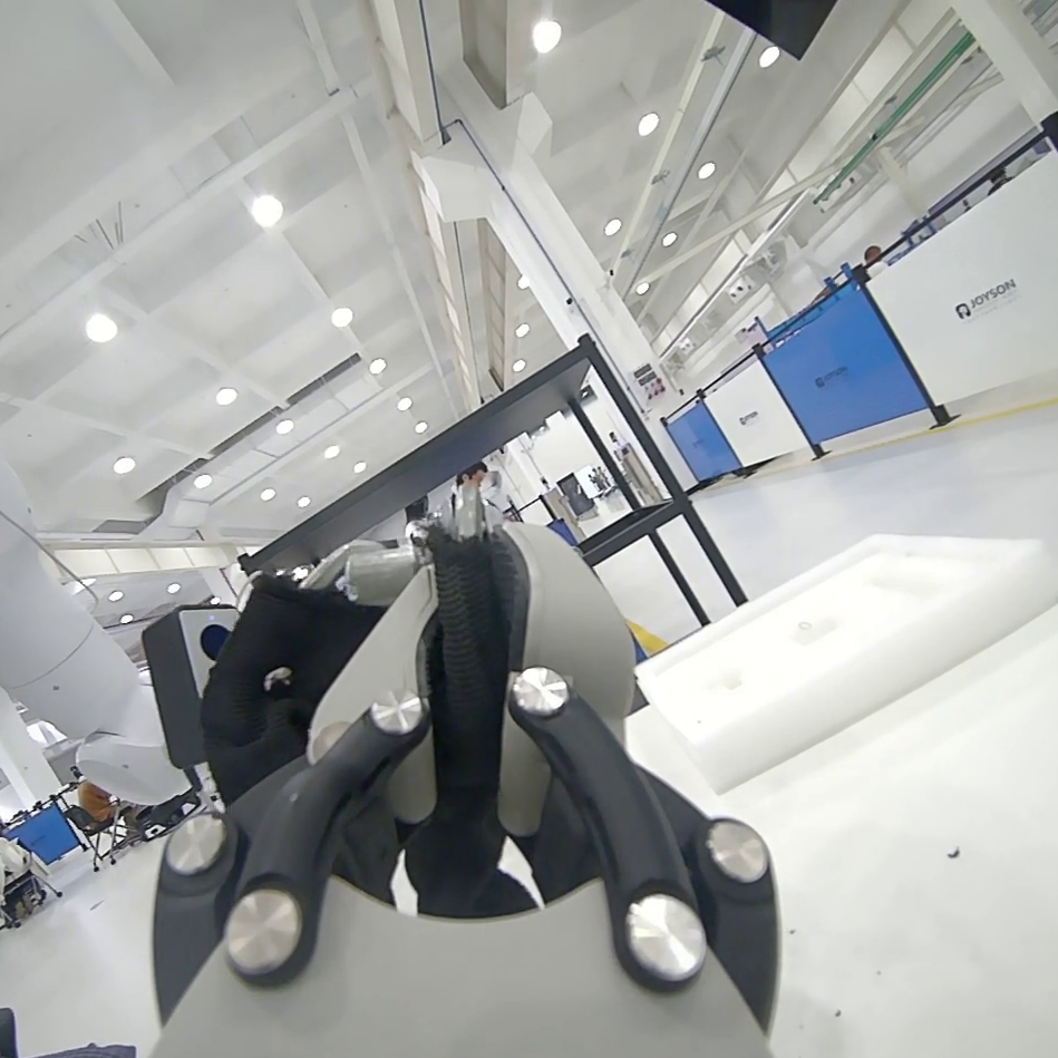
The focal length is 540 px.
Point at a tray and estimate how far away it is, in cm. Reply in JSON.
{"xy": [861, 638], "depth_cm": 39.2}
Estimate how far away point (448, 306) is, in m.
5.993
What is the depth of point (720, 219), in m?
6.105
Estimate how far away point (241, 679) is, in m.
0.220
